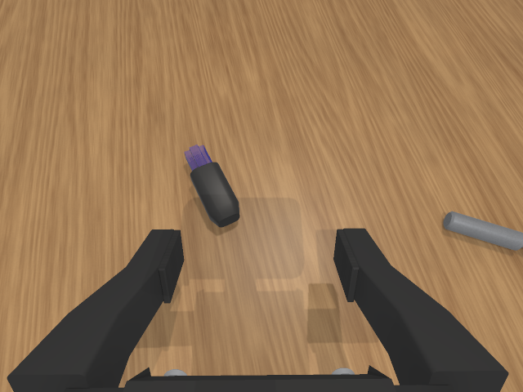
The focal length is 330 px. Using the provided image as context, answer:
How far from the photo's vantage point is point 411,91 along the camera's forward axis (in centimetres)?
22.9

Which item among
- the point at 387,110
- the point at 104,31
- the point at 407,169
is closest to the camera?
the point at 407,169

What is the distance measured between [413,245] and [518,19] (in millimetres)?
236

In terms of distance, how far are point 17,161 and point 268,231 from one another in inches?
5.82

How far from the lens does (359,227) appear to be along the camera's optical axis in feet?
0.592

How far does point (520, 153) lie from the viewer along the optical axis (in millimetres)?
209

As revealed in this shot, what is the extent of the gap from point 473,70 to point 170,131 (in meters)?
0.221

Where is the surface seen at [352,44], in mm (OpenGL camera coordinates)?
(68, 114, -248)

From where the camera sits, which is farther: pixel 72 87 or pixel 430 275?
pixel 72 87

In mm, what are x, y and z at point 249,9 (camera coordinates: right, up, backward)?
(-9, 147, -261)

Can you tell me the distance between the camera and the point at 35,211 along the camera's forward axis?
17.5 centimetres

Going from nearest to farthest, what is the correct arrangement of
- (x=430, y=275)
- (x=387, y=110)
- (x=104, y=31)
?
(x=430, y=275) < (x=387, y=110) < (x=104, y=31)

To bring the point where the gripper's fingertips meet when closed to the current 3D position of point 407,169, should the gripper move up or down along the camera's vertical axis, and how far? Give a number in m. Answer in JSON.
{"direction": "up", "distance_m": 0.036}

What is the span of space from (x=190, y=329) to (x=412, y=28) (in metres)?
0.269

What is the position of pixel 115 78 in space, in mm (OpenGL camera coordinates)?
(-97, 78, -220)

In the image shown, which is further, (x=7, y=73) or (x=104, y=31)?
(x=104, y=31)

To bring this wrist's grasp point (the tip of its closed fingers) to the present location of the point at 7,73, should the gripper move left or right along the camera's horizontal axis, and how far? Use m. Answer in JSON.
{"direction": "left", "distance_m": 0.166}

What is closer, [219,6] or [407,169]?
[407,169]

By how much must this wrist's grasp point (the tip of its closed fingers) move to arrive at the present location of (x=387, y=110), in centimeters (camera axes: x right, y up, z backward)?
(8.5, 7.7, -8.2)

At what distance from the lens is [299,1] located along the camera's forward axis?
269 mm

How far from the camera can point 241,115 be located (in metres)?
0.212

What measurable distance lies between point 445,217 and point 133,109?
196mm

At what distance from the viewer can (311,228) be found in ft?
0.587

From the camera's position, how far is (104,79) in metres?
0.220

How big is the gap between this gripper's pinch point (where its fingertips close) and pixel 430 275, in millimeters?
96

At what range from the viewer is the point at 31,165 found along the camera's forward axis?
188 mm

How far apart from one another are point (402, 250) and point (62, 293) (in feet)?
0.561
